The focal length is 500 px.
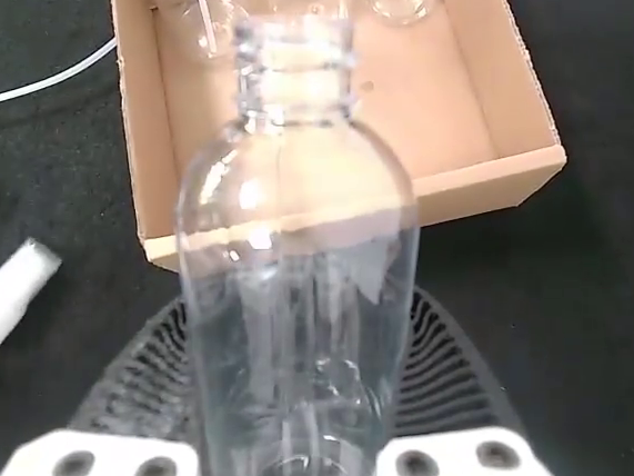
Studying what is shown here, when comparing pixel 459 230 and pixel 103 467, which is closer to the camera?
pixel 103 467

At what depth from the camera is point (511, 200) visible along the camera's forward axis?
211 millimetres

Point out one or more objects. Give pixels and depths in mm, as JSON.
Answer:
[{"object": "cardboard box", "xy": [147, 170], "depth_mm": 195}]

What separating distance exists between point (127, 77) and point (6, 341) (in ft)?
0.411

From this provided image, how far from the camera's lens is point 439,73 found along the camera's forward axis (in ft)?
0.779

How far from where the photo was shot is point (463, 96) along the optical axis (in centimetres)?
23.4

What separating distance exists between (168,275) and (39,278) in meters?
0.057

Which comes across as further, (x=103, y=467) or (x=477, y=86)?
(x=477, y=86)

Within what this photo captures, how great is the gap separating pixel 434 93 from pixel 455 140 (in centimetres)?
2.6

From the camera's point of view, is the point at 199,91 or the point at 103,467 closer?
the point at 103,467

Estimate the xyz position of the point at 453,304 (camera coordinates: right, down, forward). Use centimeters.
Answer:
(5.8, 2.8, 21.5)

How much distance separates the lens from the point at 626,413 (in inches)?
7.84

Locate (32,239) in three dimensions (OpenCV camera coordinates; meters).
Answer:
(-0.128, 0.001, 0.230)

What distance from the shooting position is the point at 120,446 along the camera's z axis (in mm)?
79

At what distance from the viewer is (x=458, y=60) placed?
23.7 cm

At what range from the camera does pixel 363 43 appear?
0.244 m

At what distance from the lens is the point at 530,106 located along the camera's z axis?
185 millimetres

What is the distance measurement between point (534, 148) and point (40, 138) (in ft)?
0.723
